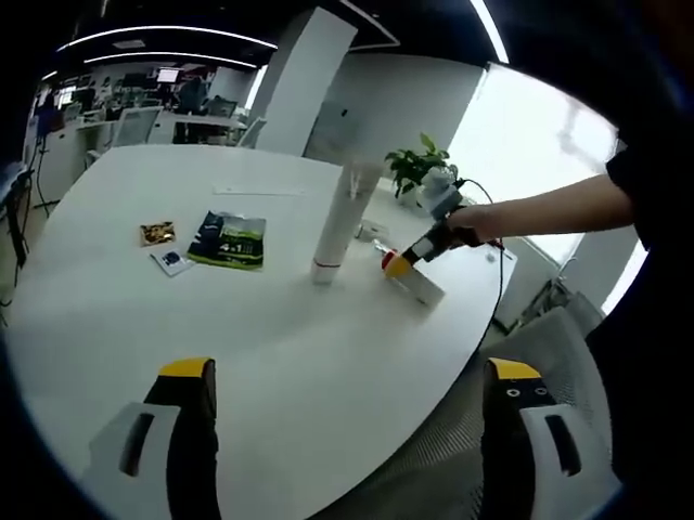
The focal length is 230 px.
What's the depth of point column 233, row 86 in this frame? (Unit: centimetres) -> 420
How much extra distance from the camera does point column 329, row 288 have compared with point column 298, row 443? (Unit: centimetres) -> 19
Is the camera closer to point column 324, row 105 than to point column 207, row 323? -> No
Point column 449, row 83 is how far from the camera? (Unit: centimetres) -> 201
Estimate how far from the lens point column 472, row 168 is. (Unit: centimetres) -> 214
